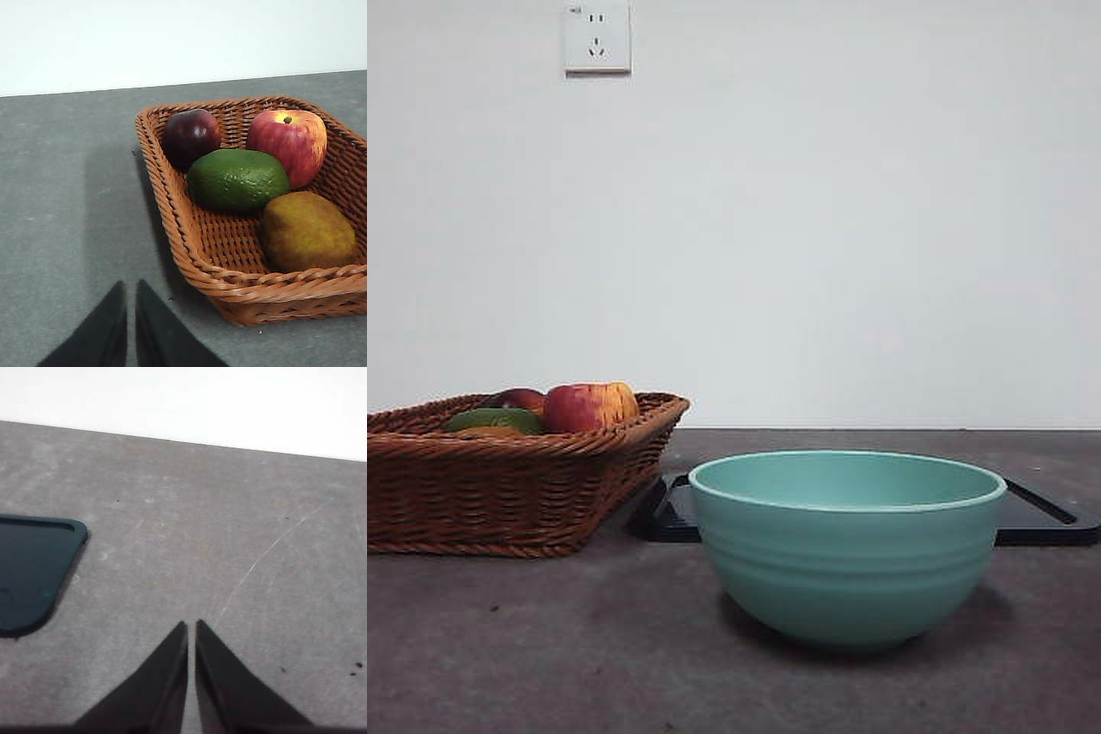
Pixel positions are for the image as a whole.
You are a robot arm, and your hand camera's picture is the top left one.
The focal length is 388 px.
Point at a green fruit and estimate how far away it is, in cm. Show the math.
Location: (237, 177)
Edges: (186, 181), (289, 181)
Size in pixels = 289 − 186 = 103 px
Actual size ≈ 8.5 cm
Depth = focal length × actual size ÷ size in pixels = 388 × 8.5 ÷ 103 = 32.0 cm
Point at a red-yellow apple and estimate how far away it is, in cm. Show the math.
Location: (290, 140)
Edges: (262, 112), (321, 167)
Size in pixels = √((321 − 262)² + (167 − 112)²) = 81 px
Actual size ≈ 7.2 cm
Depth = focal length × actual size ÷ size in pixels = 388 × 7.2 ÷ 81 = 34.5 cm
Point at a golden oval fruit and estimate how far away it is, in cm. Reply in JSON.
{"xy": [305, 232], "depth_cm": 25.4}
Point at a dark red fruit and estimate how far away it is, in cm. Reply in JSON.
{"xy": [191, 134], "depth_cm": 38.0}
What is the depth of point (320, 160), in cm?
34.9
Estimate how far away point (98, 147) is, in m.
0.50
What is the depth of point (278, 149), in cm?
33.9
